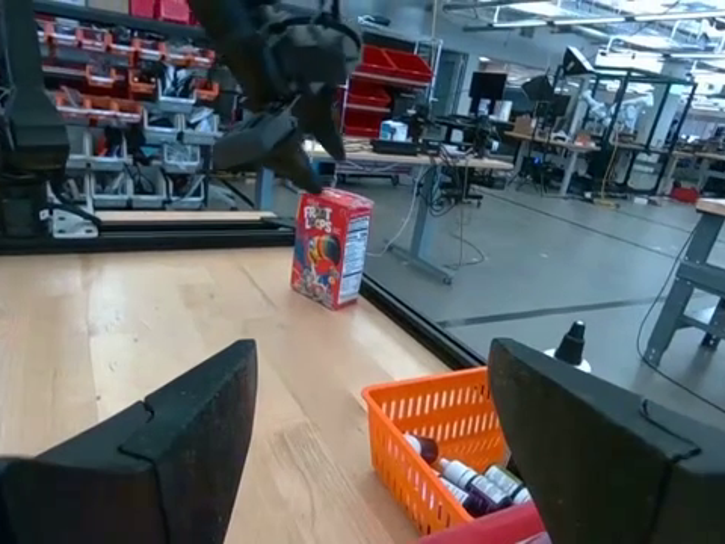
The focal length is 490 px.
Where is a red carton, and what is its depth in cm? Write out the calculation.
Position in the image: (337, 210)
Endpoints: (321, 302), (338, 190)
Size in pixels = sqrt((338 - 321)^2 + (302 - 190)^2) = 113 px
Real size ≈ 12.5 cm
Distance = focal length * real size / size in pixels = 490 * 12.5 / 113 = 54.2 cm
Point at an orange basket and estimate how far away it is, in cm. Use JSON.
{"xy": [437, 407], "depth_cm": 33.4}
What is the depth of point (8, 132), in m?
0.514
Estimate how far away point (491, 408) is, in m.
0.357
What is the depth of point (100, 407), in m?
0.344
